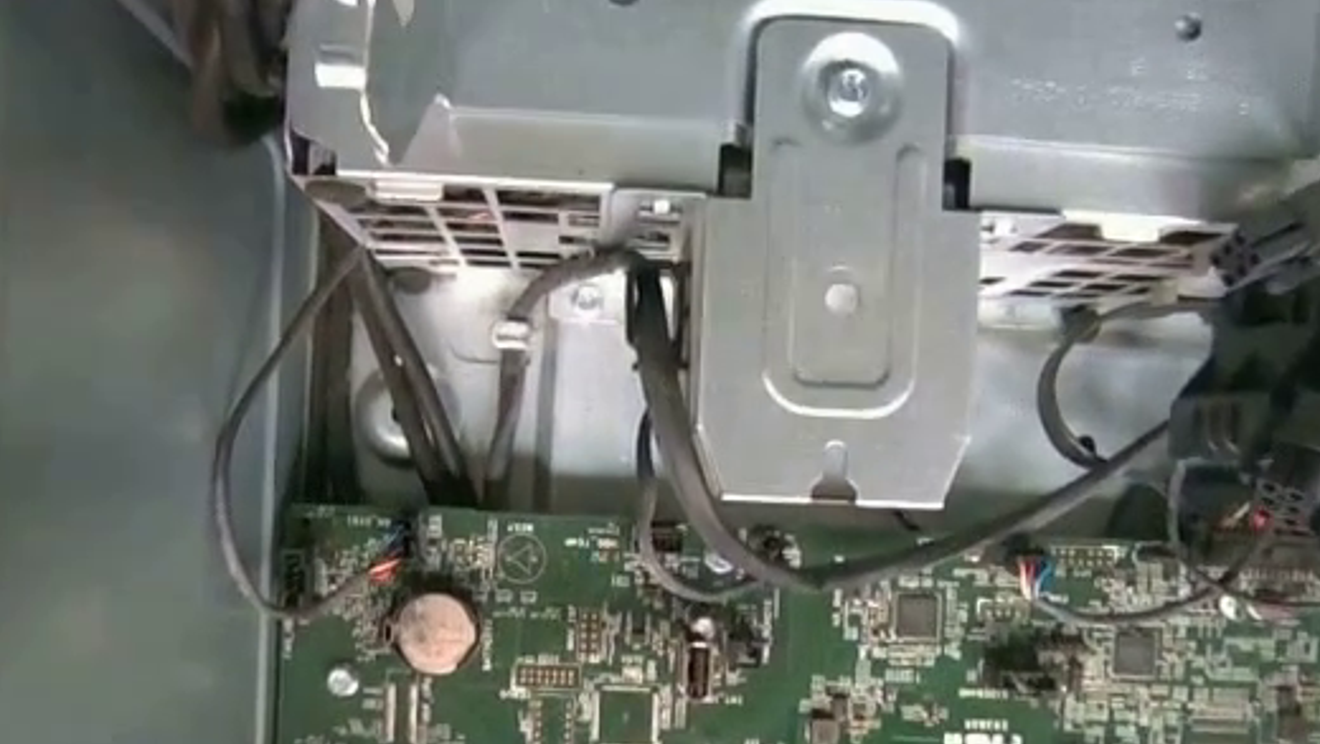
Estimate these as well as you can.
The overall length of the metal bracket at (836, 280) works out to 8.4 centimetres.
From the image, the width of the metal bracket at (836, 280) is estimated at 5.0 centimetres.
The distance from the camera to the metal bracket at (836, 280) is 17.7 centimetres.
